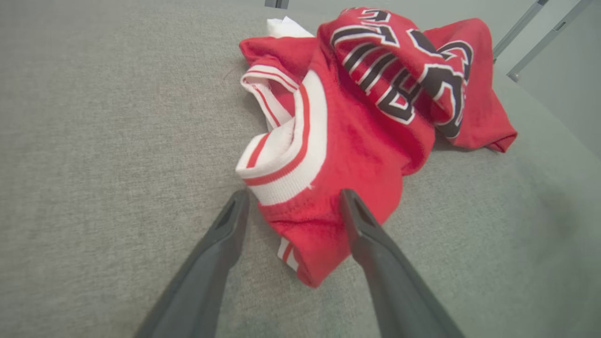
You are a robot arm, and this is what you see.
**Question:** Which of these is closer to the viewer: the garment located at 328,155 or the spot at pixel 354,102?
**Answer:** garment located at 328,155

**Question:** If I'm looking through this camera, how far away is the spot at pixel 470,230, in m?
**Answer:** 0.180

**Question:** Say the depth of the spot at pixel 158,261. Answer in m.
**Answer:** 0.107

**Question:** The spot at pixel 179,226 is how far from the garment located at 328,155, in m?
**Answer:** 0.084

**Question:** If you measured straight from the spot at pixel 51,219 to the spot at pixel 158,261 with a ruler, what would you get, in m?
**Answer:** 0.053

**Question:** At what distance from the camera does the spot at pixel 179,226 appear, in m?
**Answer:** 0.117

**Question:** Tell me how far into the scene the spot at pixel 254,263 sits, measured from the camera. Answer in m.
**Answer:** 0.120

**Question:** Is the spot at pixel 201,173 at less than 0.3 metres from the camera?
**Answer:** Yep

